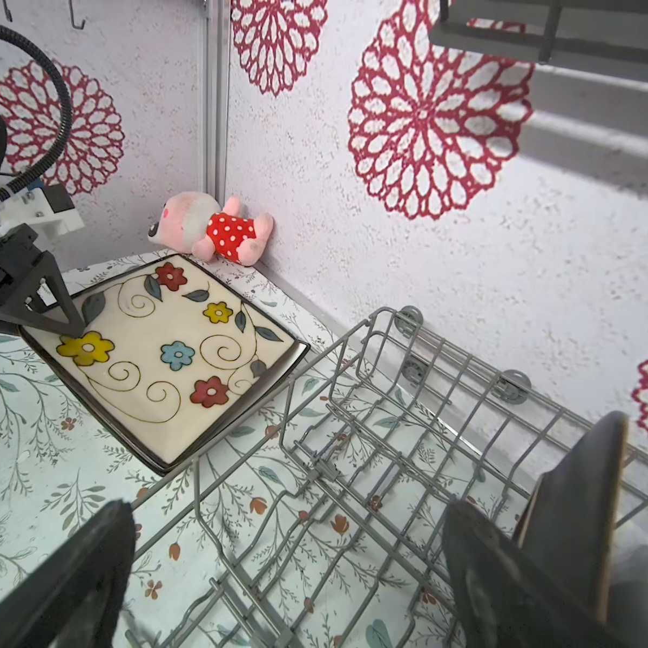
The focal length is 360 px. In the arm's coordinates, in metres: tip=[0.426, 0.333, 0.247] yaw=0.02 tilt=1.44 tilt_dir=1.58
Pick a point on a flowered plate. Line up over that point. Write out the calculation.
Flowered plate: at (169, 359)
Where the gripper would land: below the image
Error right in the image ≈ -0.103 m
Error up in the image ≈ 0.241 m
Image right, in the arm's axes = (cos(yaw), sin(yaw)) = (cos(0.02), sin(0.02)) = (1.000, 0.020)
Image up, in the arm's axes = (-sin(yaw), cos(yaw)) = (-0.020, 1.000)
Move = error right * image right + error up * image up = -0.103 * (1.000, 0.020) + 0.241 * (-0.020, 1.000) = (-0.108, 0.239) m
Goal = tip + move = (0.426, 0.333) + (-0.108, 0.239) = (0.318, 0.572) m
Distance to move = sqrt((-0.108)^2 + 0.239^2) = 0.262 m
Lined up to begin with (within 0.02 m)? 0.262 >= 0.02, so no
